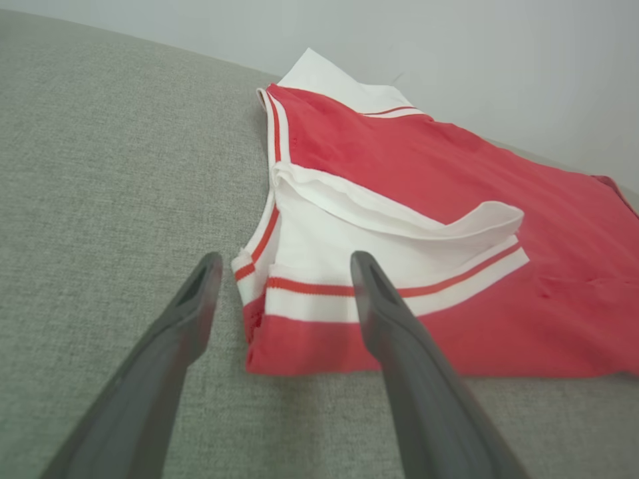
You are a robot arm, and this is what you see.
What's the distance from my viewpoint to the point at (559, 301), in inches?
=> approx. 7.6 inches
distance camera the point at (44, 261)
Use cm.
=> approx. 10.8 centimeters
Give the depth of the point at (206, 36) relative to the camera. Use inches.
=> approx. 17.3 inches
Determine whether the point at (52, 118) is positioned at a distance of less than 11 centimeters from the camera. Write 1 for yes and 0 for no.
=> 0
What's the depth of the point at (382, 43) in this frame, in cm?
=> approx. 49.4 centimeters
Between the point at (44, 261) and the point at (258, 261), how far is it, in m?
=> approx. 0.084 meters
